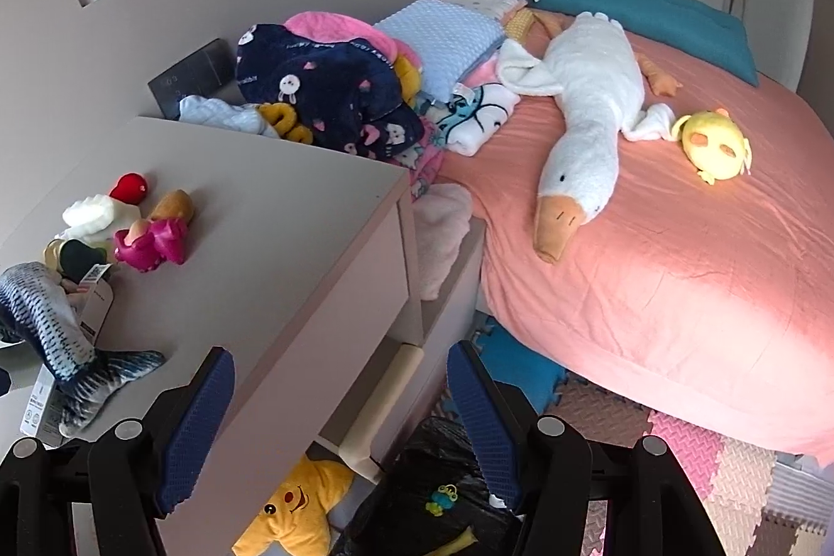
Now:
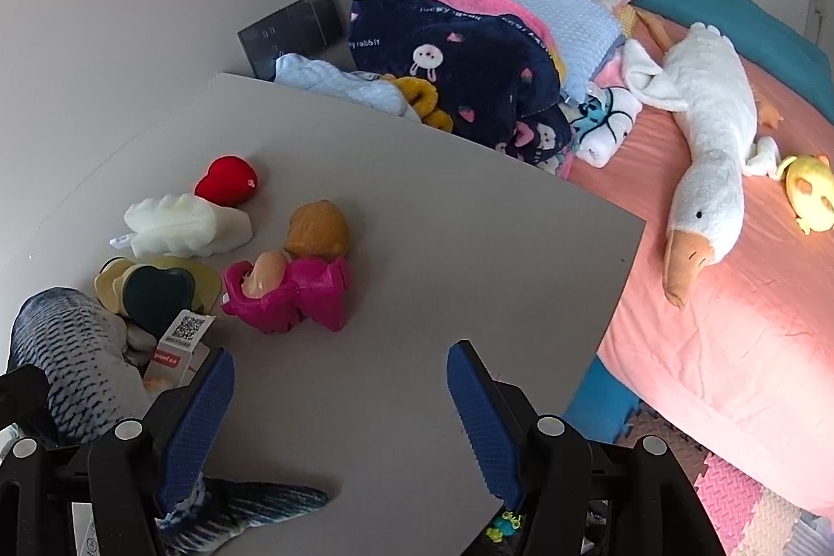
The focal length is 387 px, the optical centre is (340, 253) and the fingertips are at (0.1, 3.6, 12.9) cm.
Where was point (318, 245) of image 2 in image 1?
[168, 213]
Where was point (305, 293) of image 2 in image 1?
[157, 239]
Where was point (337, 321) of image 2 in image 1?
[180, 258]
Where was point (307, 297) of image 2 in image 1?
[158, 242]
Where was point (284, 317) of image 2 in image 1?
[149, 258]
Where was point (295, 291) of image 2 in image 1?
[151, 238]
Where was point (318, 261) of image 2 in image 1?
[166, 221]
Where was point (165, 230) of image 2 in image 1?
[86, 219]
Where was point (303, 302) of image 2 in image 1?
[157, 246]
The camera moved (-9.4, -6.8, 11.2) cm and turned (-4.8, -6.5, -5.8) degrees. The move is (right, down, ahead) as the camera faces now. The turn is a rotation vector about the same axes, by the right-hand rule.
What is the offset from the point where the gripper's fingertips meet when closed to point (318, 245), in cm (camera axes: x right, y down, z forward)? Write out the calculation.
In image 1: (168, 213)
Lens distortion: too large to triangulate
Depth by eye ≈ 20.3 cm
Right of the camera = (x - centre x) * depth / focal length = (318 - 340) * 20.3 / 387 = -1.2 cm
Down from the camera = (y - centre y) * depth / focal length = (245 - 253) * 20.3 / 387 = -0.4 cm
From the fingertips = (right, down, depth) - fingertips = (-1.2, -0.4, 20.3) - (0.1, 3.6, 12.9) = (-1.3, -4.0, 7.4) cm
Between the fingers? no
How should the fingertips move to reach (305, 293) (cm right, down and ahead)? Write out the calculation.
In image 1: (157, 239)
Lens distortion: small
With the camera's turn undone = (157, 239) rotated by (4.8, 6.5, 5.8) degrees = (211, 192)
Disparity in y = 192 - 293 = -101 px
Pixels from centre = 192 - 253 = -61 px
Depth = (focal length * move down - pixels from centre * move ahead) / disparity = (387 * (-6.8) - (-61) * 11.2) / (-101) = (-2631.6 - (-683.2)) / (-101) = -1948.4 / (-101) = 19.3 cm
Right of the camera = (x - centre x) * depth / focal length = (305 - 340) * 19.3 / 387 = -1.7 cm
Down from the camera = (y - centre y) * depth / focal length = (293 - 253) * 19.3 / 387 = 2.0 cm
From the fingertips = (right, down, depth) - fingertips = (-1.7, 2.0, 19.3) - (0.1, 3.6, 12.9) = (-1.8, -1.6, 6.4) cm
Between the fingers? no
